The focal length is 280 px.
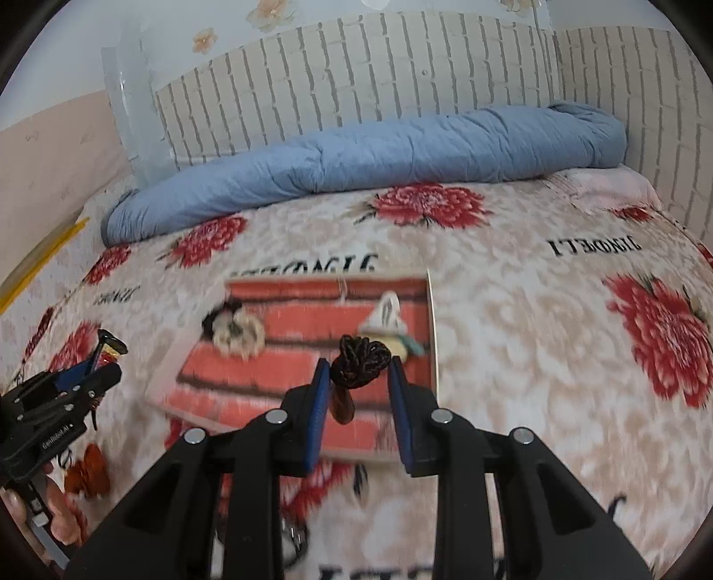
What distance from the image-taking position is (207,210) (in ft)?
2.398

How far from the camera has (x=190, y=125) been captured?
91.0 cm

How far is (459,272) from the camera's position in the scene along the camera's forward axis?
0.368 m

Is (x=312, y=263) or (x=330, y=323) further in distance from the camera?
(x=312, y=263)

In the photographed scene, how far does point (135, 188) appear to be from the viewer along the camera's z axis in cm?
95.6

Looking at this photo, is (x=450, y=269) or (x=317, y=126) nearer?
(x=450, y=269)

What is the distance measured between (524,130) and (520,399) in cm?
70.9

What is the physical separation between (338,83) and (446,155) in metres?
0.598

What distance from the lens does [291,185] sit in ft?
2.309

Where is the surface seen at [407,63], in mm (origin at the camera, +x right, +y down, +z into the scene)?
(195, -887, 772)

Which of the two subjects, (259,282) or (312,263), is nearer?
(259,282)

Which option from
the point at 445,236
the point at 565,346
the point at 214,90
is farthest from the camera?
the point at 214,90

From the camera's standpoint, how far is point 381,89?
2.814 ft

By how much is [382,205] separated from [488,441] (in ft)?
1.975

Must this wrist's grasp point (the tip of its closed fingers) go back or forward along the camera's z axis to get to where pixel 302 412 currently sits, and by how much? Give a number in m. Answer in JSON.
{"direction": "back", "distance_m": 0.050}

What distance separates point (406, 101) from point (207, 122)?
2.828 ft

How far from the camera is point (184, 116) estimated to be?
87.8 centimetres

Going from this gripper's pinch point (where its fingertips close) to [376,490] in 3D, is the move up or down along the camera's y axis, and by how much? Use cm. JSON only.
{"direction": "down", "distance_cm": 13.4}

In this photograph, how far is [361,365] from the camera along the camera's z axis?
0.411 feet

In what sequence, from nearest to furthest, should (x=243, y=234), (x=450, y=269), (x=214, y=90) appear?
1. (x=450, y=269)
2. (x=243, y=234)
3. (x=214, y=90)

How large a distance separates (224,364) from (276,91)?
106.5 centimetres

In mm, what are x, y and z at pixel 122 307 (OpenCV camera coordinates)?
(-564, 34, 477)

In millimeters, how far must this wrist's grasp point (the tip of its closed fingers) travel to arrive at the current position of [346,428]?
145

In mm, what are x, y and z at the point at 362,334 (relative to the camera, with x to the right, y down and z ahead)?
(5, 43, 282)

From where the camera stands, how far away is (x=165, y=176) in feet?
3.417

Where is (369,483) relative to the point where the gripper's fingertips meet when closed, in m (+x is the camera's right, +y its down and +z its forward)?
(0.009, 0.130, 0.069)

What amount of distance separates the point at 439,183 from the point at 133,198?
1.170 meters
